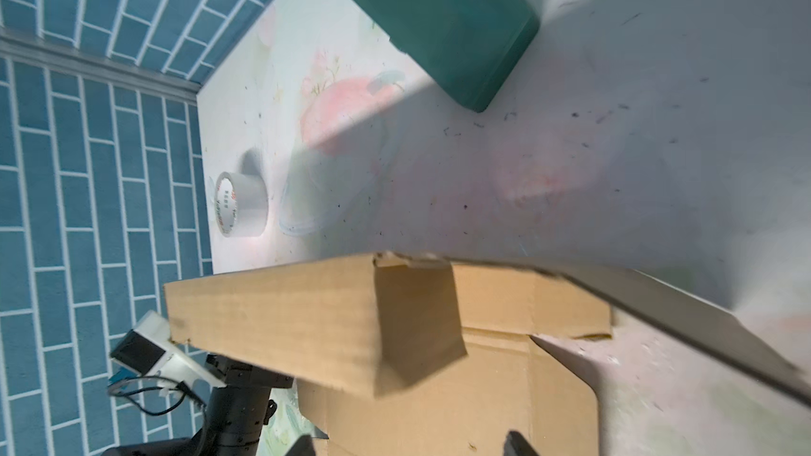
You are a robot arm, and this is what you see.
Compared with the jaws, the dark green block at x=438, y=28 is further to the right in the image.
Horizontally, the gripper falls on this side of the flat cardboard at x=434, y=437 in the photo: left
Toward the dark green block at x=438, y=28, the flat cardboard at x=434, y=437 must move in the image in this vertical direction: up.
